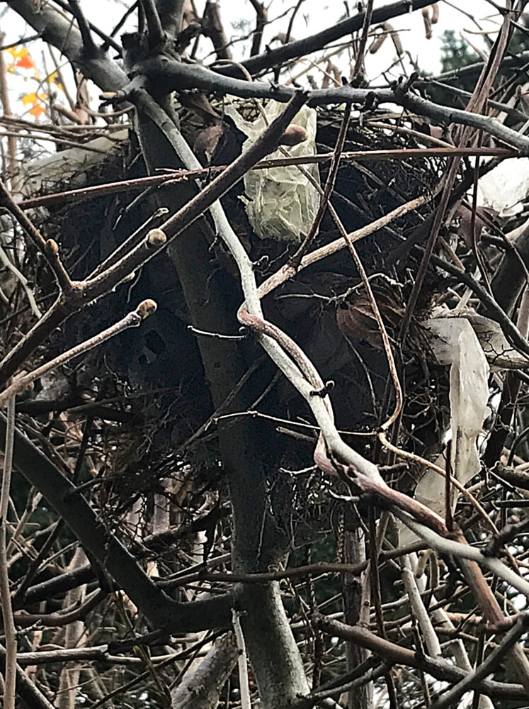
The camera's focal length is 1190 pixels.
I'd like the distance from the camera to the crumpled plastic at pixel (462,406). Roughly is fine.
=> approximately 19 inches
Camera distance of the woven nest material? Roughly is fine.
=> approximately 20 inches
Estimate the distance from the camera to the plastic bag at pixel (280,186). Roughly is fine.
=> approximately 20 inches
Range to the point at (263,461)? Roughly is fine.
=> approximately 21 inches
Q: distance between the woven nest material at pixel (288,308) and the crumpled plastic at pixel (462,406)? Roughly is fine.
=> approximately 3 inches
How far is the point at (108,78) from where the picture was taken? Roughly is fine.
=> approximately 21 inches
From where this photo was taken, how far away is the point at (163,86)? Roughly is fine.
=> approximately 20 inches
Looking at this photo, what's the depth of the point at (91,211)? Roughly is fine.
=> approximately 22 inches
